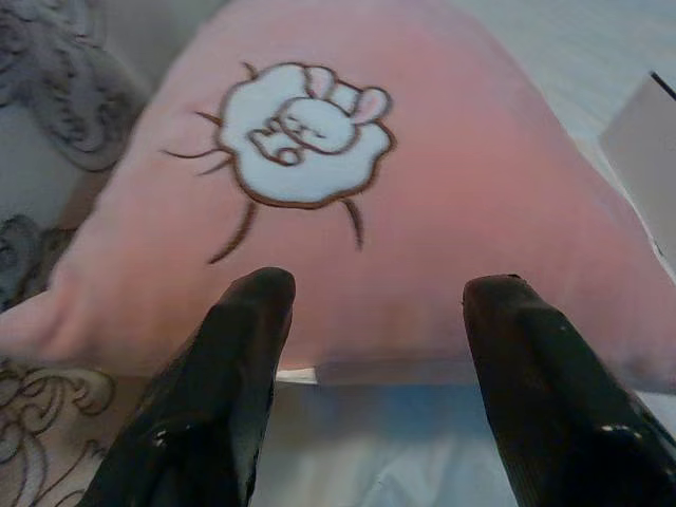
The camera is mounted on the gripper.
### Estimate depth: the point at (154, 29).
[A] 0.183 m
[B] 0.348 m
B

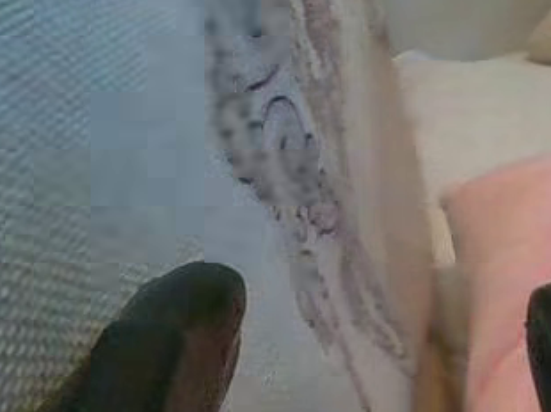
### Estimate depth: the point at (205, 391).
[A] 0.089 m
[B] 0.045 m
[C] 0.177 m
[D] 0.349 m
A

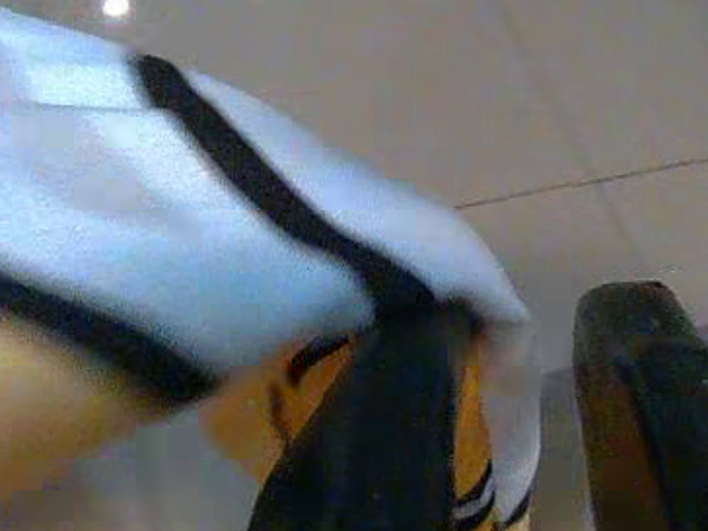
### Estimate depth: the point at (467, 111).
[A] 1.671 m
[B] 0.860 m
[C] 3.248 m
B

